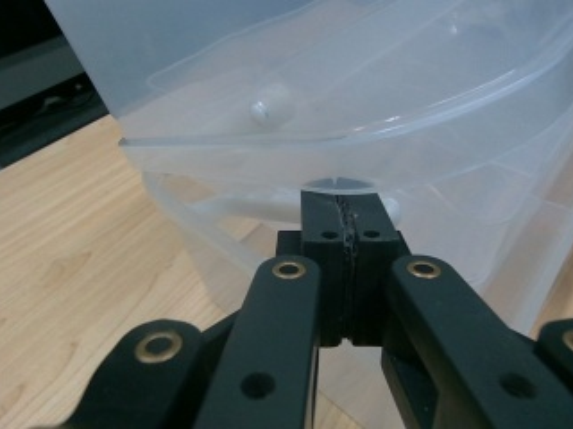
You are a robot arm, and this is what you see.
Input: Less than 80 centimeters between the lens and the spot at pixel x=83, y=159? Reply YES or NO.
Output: YES
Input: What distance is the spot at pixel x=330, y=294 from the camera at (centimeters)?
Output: 8.7
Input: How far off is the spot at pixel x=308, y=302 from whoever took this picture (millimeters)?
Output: 67
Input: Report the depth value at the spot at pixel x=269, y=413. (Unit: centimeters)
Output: 4.7
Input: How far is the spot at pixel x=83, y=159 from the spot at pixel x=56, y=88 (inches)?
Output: 72.3
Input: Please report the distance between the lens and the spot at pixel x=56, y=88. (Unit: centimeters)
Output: 190.1
